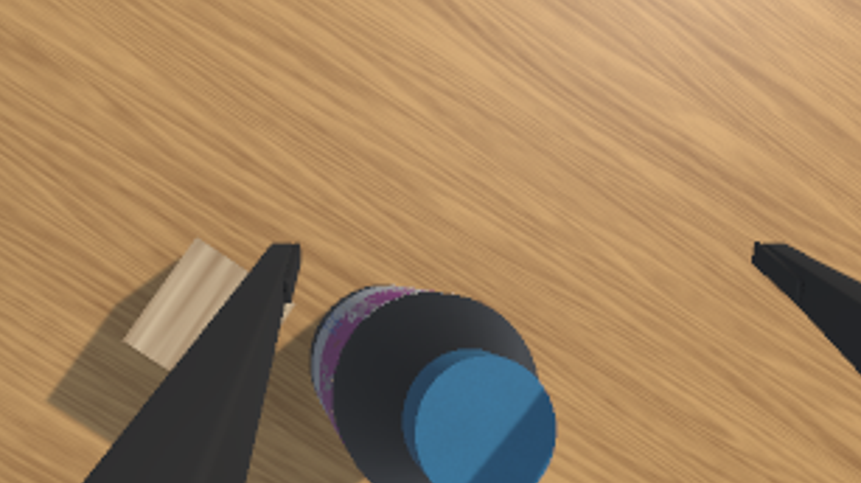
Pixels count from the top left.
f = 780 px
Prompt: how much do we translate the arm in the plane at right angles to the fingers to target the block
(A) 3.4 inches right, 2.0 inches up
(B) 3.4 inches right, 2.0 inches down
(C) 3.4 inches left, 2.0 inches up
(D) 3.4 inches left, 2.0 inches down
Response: D

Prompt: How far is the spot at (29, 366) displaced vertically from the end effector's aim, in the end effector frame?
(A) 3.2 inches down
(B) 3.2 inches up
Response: A

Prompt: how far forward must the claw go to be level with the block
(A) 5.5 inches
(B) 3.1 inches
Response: B

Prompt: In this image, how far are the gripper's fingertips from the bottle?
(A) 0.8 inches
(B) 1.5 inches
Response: B

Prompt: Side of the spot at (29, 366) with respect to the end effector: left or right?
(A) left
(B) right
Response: A

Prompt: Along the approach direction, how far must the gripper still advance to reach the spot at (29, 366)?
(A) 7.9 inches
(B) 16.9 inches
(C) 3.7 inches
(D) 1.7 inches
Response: C

